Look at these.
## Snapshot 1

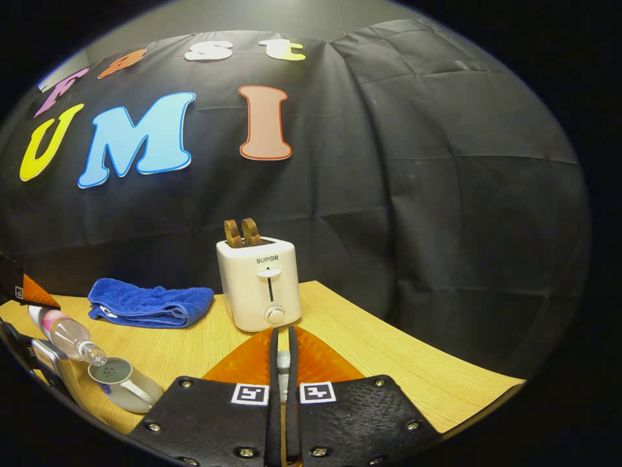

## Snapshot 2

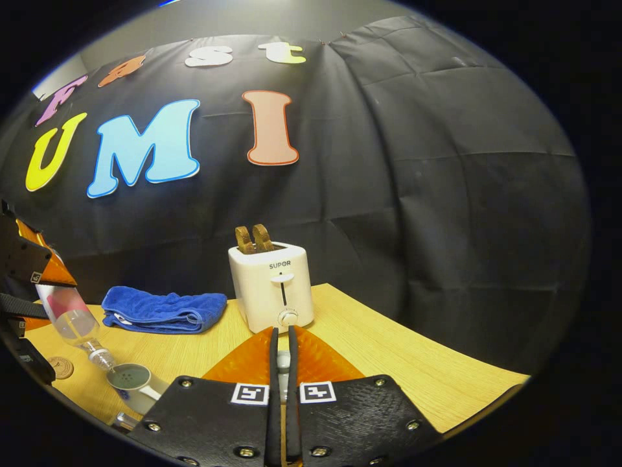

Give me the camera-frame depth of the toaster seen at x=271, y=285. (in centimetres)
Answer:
31.6
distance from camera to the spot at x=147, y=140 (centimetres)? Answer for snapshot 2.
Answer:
37.8
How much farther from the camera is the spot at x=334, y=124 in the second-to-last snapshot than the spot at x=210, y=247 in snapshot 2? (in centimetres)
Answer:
11.2
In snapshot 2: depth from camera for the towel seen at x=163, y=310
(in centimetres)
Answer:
35.2
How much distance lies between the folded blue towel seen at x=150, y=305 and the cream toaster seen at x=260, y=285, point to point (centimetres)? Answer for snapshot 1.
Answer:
28.2
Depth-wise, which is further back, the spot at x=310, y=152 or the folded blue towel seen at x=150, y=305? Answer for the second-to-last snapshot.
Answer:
spot at x=310, y=152
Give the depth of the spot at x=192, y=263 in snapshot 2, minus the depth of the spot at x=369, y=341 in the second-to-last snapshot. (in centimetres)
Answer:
19.6
